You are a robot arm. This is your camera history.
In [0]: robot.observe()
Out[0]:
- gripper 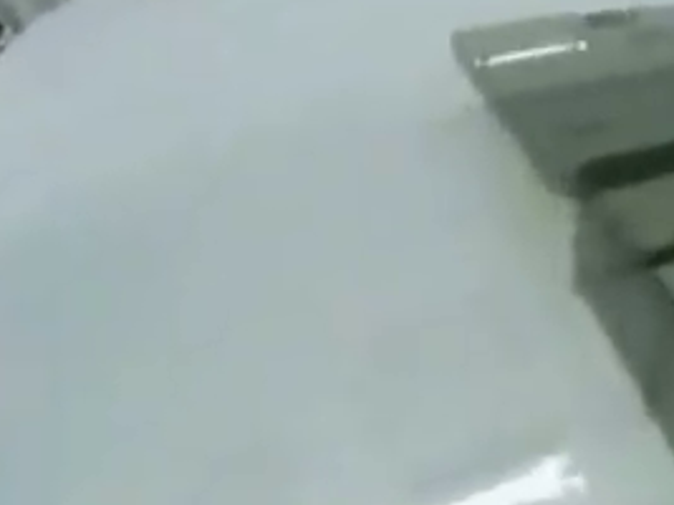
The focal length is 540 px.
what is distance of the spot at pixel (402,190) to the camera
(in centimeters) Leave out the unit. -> 22.6
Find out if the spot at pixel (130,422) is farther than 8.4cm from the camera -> yes
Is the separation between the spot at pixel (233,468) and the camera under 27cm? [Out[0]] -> yes
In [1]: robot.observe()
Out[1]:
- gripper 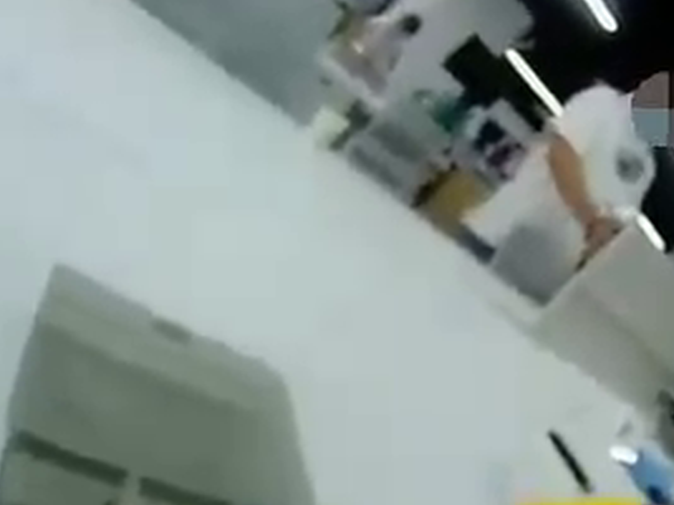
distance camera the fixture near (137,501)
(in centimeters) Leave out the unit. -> 20.5
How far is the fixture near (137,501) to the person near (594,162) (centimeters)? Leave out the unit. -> 162.3
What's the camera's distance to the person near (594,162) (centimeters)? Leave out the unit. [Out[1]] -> 151.5
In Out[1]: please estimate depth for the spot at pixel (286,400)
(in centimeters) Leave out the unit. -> 33.2
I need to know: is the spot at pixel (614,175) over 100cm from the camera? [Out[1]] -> yes
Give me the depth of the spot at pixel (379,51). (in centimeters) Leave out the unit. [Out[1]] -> 385.1
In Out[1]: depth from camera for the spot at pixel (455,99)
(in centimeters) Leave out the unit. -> 388.9
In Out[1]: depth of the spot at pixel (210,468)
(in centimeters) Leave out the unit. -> 25.1
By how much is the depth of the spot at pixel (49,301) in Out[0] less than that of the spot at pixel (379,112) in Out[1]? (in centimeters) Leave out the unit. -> 282.6
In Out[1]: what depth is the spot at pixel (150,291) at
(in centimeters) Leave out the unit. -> 38.4
